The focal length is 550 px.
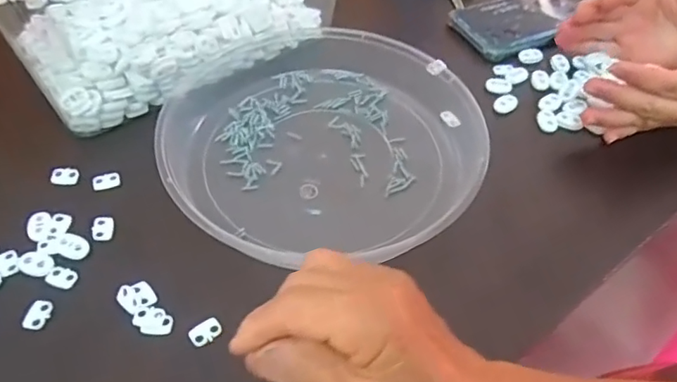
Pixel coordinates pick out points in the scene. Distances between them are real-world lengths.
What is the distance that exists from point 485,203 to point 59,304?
295 millimetres

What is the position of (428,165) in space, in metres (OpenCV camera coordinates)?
(0.070, -0.020, 0.430)

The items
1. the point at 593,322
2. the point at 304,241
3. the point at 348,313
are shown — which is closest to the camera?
the point at 348,313

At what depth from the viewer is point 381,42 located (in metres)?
0.485

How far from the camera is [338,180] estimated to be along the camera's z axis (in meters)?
0.418

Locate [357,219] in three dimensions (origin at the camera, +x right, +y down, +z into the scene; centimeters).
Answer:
(1.3, 2.0, 39.6)

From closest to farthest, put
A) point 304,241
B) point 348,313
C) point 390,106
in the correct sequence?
1. point 348,313
2. point 304,241
3. point 390,106

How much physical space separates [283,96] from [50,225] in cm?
20.6

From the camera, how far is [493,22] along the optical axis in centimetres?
54.5

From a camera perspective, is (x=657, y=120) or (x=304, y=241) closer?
(x=304, y=241)

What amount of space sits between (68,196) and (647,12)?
1.666 feet

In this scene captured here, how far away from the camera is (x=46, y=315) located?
0.341 m

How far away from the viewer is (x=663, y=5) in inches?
19.46

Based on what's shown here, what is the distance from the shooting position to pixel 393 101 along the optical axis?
1.572ft

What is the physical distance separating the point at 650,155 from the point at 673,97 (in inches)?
4.18

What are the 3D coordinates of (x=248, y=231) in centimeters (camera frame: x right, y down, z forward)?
(-6.2, 2.8, 38.2)

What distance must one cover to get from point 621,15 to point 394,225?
0.299 metres

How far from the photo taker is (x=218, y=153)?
42.9 cm

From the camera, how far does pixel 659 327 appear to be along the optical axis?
118.3 cm

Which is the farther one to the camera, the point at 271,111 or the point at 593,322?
the point at 593,322

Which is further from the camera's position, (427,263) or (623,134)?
(623,134)

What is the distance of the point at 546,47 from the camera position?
52.7cm

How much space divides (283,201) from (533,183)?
0.648 feet
